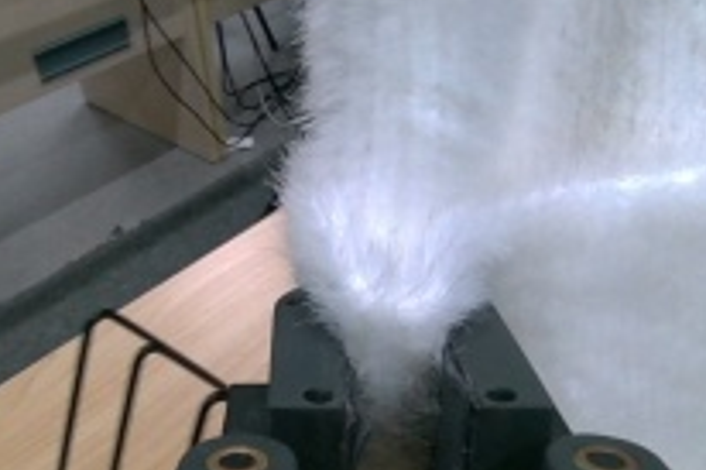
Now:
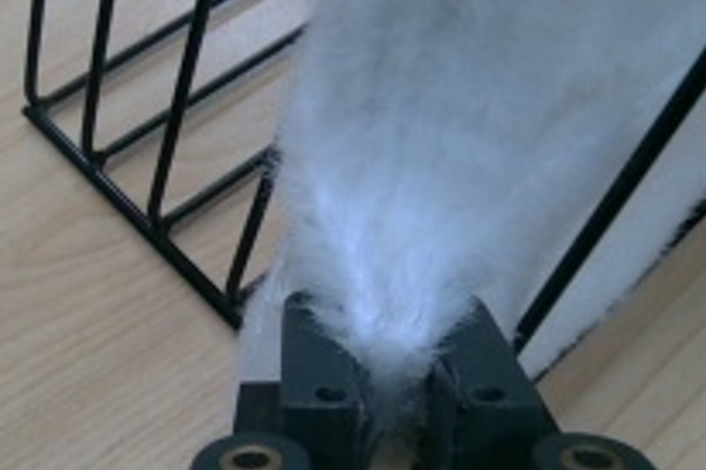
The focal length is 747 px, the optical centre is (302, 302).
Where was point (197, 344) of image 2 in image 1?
out of view
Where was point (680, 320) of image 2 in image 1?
out of view
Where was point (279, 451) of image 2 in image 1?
on the gripper
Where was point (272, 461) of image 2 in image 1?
on the gripper
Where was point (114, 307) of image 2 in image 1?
out of view
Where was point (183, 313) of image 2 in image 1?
out of view
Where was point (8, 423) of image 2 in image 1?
out of view
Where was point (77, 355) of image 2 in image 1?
out of view
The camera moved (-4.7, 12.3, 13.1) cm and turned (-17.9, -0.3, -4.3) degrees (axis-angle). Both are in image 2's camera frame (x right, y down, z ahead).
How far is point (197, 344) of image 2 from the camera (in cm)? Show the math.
Same point in image 1: out of view, so can't triangulate
Depth ≈ 18.3 cm
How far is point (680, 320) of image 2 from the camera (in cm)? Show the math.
Same point in image 1: out of view, so can't triangulate
Depth ≈ 18.3 cm
